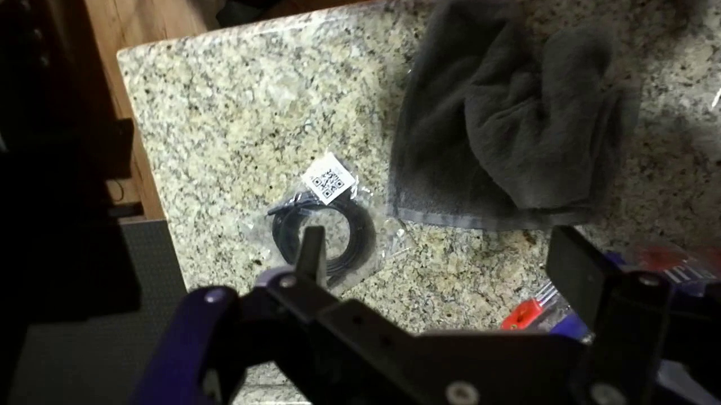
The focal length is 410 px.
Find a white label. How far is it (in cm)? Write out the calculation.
Position in the image: (328, 179)
Edge pixels: (313, 162), (341, 194)
Apparent span = √((341 − 313)² + (194 − 162)²) = 43 px
True span ≈ 5.6 cm
Depth = focal length × true span ÷ apparent span = 410 × 5.6 ÷ 43 = 53.4 cm
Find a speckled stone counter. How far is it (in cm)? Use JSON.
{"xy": [236, 129], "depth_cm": 55.3}
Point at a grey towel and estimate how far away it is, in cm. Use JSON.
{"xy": [507, 124], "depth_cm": 41.5}
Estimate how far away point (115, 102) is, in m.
1.53
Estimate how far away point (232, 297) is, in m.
0.11
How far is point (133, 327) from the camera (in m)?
1.77
